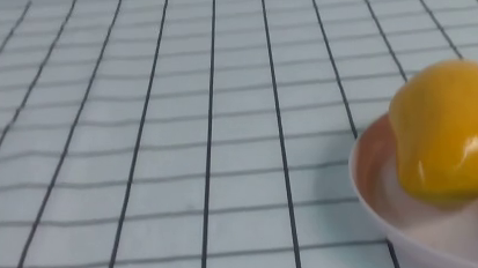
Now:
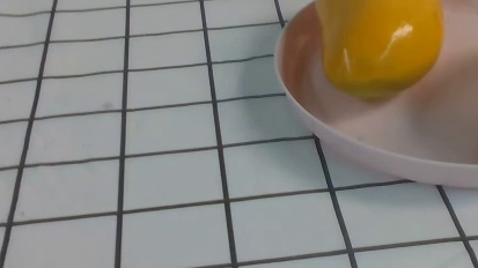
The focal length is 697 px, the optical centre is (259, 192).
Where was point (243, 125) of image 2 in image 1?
[318, 228]
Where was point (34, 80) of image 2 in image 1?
[124, 183]
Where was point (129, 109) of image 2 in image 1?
[210, 211]
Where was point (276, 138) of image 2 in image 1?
[350, 241]
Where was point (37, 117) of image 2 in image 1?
[127, 217]
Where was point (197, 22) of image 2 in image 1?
[274, 131]
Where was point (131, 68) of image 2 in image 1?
[212, 174]
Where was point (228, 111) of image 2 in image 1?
[304, 215]
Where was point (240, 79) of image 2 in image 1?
[315, 184]
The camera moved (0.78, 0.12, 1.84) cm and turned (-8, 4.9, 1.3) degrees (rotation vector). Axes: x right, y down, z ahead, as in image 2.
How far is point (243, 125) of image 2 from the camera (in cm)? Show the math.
Same point in image 1: (318, 228)
Lens distortion: small
Without the rotation = (318, 228) rotated by (8, -4.9, -1.3) degrees = (258, 130)
Disparity in x = 258 - 243 = 15 px
Pixels from centre = 258 - 259 = -1 px
Depth = (focal length * move right - pixels from centre * move ahead) / disparity = (697 * 0.78 - (-1) * 1.84) / 15 = (543.66 - (-1.84)) / 15 = 545.5 / 15 = 36.4 cm
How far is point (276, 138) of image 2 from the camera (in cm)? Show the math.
Same point in image 1: (350, 241)
Lens distortion: small
Without the rotation = (350, 241) rotated by (8, -4.9, -1.3) degrees = (290, 142)
Disparity in x = 290 - 276 = 14 px
Pixels from centre = 290 - 259 = 31 px
Depth = (focal length * move right - pixels from centre * move ahead) / disparity = (697 * 0.78 - 31 * 1.84) / 14 = (543.66 - 57.04) / 14 = 486.62 / 14 = 34.8 cm
